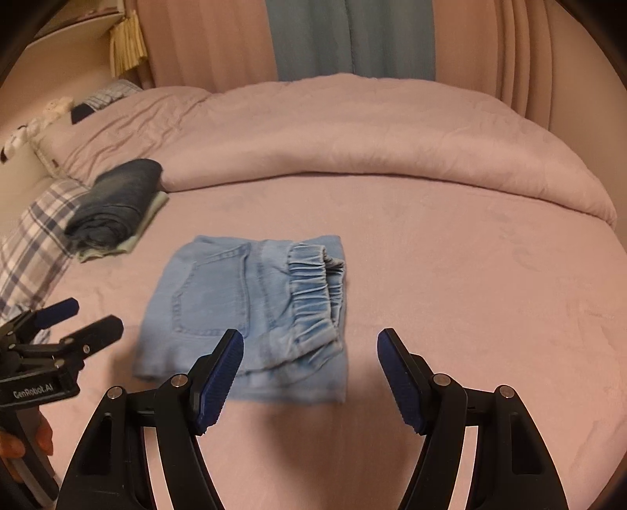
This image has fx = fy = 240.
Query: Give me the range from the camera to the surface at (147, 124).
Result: Roughly 609 millimetres
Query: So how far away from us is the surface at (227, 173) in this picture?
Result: Roughly 433 millimetres
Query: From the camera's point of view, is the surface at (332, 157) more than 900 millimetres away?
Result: Nope
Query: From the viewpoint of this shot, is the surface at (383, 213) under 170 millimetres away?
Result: Nope
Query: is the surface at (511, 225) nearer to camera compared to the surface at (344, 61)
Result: Yep
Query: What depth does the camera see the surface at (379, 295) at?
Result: Roughly 239 millimetres
